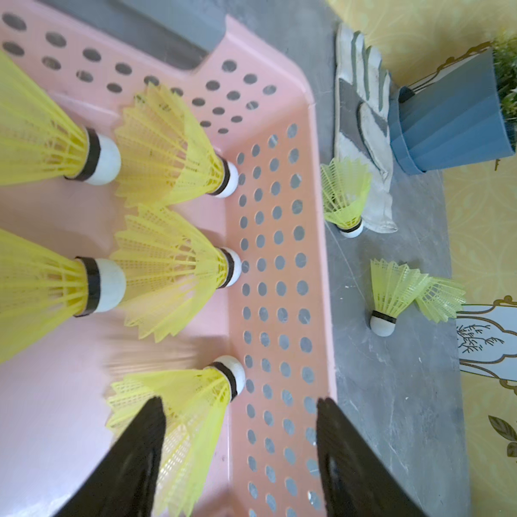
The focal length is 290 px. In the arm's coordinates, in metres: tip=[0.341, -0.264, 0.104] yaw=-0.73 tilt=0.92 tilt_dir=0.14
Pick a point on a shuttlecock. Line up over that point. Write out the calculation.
Shuttlecock: pixel (174, 169)
Where the gripper would land: (131, 368)
Gap right in the picture ~ -0.001 m
Gap up in the picture ~ 0.098 m
Picture right, in the arm's axes = (cos(yaw), sin(yaw)) = (cos(-0.73), sin(-0.73)) = (0.745, -0.667)
Picture up, in the arm's axes = (-sin(yaw), cos(yaw)) = (0.667, 0.745)
Move = gap right * picture right + gap up * picture up = -0.001 * (0.745, -0.667) + 0.098 * (0.667, 0.745) = (0.065, 0.074) m
Goal = tip + move = (0.341, -0.264) + (0.065, 0.074) = (0.406, -0.190) m
Length of the move = sqrt(0.065**2 + 0.074**2) = 0.098 m
Lined up to begin with (within 0.02 m)? 0.098 >= 0.02, so no
